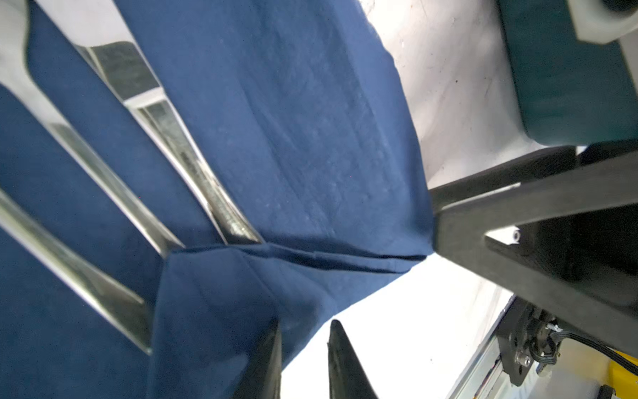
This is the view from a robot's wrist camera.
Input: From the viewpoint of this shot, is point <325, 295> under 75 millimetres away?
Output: no
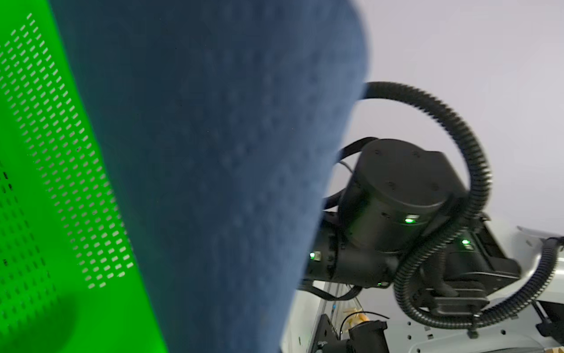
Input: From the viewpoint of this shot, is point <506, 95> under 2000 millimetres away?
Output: yes
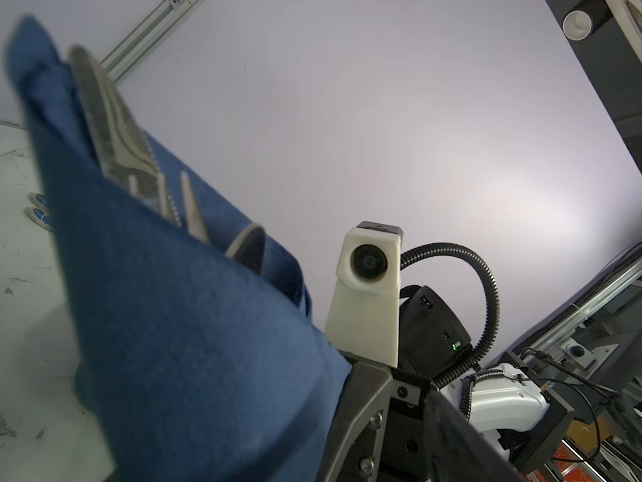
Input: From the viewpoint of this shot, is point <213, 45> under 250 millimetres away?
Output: no
